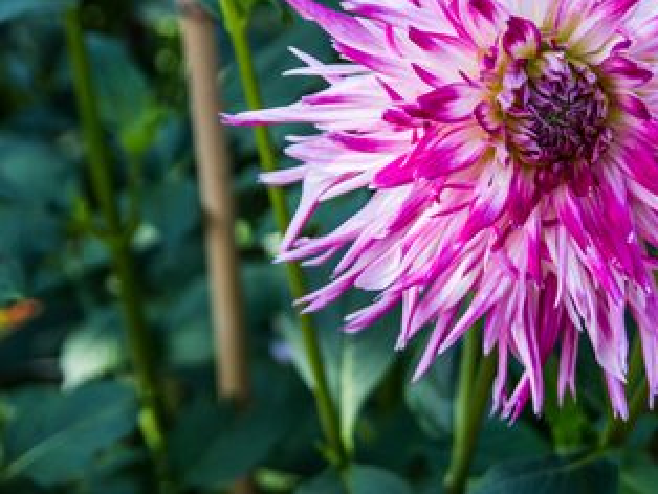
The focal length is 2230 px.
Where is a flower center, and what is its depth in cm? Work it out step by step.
Pixel: (554, 111)
Edge pixels: (527, 59), (581, 164)
Size in pixels = √((581 - 527)² + (164 - 59)²) = 118 px
Real size ≈ 3.1 cm
Distance from the camera = focal length × real size / size in pixels = 2230 × 3.1 / 118 = 58.6 cm
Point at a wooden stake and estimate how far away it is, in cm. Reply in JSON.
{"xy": [214, 197], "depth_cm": 80.6}
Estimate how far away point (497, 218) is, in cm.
57.6
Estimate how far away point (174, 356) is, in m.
0.907
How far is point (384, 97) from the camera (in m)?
0.577
